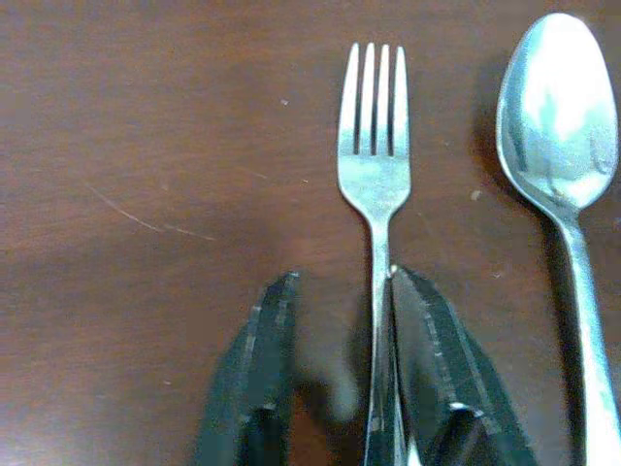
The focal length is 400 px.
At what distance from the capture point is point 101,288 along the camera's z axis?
0.112 m

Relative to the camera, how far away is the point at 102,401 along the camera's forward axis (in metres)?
0.102

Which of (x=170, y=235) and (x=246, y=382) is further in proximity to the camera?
(x=170, y=235)

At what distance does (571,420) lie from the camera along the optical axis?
3.80 inches

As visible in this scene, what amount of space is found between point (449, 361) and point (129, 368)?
0.082 metres

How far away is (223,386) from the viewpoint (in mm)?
69

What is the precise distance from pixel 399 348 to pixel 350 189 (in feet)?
0.157

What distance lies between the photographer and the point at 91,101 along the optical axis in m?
0.133

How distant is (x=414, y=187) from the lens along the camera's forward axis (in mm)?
118

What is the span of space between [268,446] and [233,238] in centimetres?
5.9

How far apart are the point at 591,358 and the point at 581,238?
0.034 meters

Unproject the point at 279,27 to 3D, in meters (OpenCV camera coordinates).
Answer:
(-0.012, -0.074, 0.144)

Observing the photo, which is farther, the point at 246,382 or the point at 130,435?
the point at 130,435

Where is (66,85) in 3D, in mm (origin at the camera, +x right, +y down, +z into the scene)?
(-85, -50, 135)

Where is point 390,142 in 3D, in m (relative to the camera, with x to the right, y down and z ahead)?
(0.024, -0.028, 0.125)

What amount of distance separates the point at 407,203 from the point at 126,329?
8.9 centimetres

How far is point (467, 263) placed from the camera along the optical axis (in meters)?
0.114

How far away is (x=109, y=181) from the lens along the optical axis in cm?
12.3

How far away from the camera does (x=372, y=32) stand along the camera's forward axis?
0.142 meters

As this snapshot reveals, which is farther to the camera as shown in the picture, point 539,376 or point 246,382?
point 539,376

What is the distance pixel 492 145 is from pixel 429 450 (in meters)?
0.092
